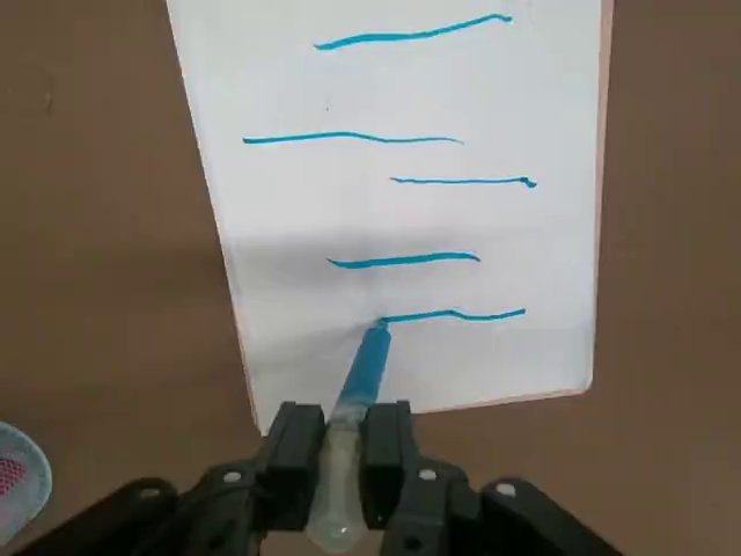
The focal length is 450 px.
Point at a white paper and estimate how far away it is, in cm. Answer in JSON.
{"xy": [463, 220], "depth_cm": 25.8}
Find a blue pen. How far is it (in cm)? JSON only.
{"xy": [364, 372], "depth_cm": 19.3}
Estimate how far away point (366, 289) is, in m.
0.26
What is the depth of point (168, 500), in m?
0.09
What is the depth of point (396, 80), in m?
0.23
